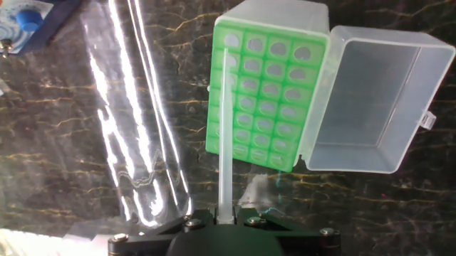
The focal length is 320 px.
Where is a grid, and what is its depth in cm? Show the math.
Pixel: (274, 57)
Edge pixels: (210, 81), (309, 106)
Size in the image = √((309 - 210)² + (106 - 81)²) = 102 px
True size ≈ 8.1 cm
Depth = focal length · true size / size in the image = 320 · 8.1 / 102 = 25.4 cm
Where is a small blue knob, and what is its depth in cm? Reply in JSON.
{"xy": [29, 18], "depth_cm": 35.5}
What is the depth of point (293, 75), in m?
0.241
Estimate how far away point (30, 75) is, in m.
0.504
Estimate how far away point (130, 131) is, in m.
0.508
